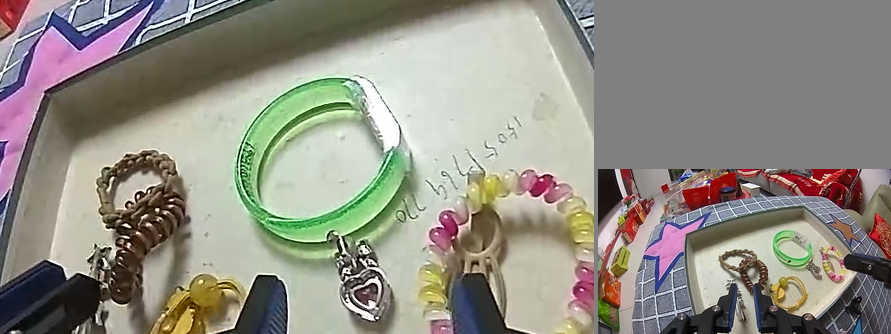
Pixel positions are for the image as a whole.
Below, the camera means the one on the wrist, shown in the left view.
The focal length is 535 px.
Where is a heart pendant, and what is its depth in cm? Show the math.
Location: (361, 290)
Opposite edges: (355, 243), (372, 324)
Apparent size = sqrt((372 - 355)**2 + (324 - 243)**2) = 83 px
Physical size ~ 3.1 cm
Distance = focal length * physical size / apparent size = 535 * 3.1 / 83 = 20.0 cm
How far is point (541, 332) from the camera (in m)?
0.165
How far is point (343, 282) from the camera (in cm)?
19.3
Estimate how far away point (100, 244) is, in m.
0.250
